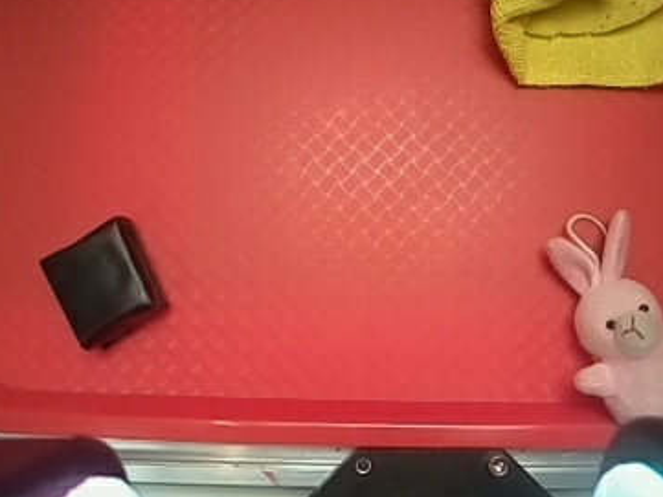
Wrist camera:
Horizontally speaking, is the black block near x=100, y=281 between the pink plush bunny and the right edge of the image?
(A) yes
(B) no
(B)
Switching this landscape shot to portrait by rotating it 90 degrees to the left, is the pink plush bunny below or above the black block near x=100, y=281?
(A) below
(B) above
(B)
